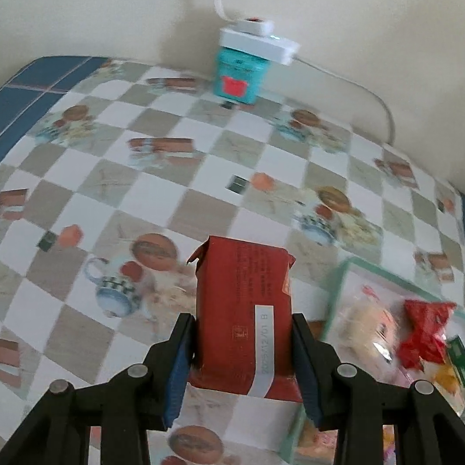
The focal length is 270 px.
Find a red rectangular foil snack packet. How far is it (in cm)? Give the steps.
Position in the image: (243, 291)
Edge pixels: (197, 319), (291, 318)
Apparent span = √((291 − 197)² + (319 − 318)²) = 94 px
Physical span ≈ 3.9 cm
Depth = focal length × physical span / apparent span = 270 × 3.9 / 94 = 11.2 cm
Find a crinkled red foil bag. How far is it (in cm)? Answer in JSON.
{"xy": [425, 345], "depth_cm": 23.7}
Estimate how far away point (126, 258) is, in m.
0.269
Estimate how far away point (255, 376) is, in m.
0.097
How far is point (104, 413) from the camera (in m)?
0.054
